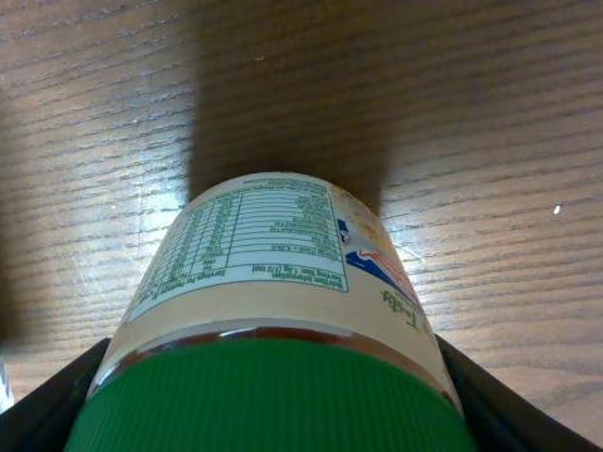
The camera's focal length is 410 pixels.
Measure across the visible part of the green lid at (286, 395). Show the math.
Real size ≈ 5.5 cm
Endpoints: (94, 395), (439, 395)
Apparent size = 439 − 94 = 345 px
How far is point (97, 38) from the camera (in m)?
0.107
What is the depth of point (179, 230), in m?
0.101
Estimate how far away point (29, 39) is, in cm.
10.8
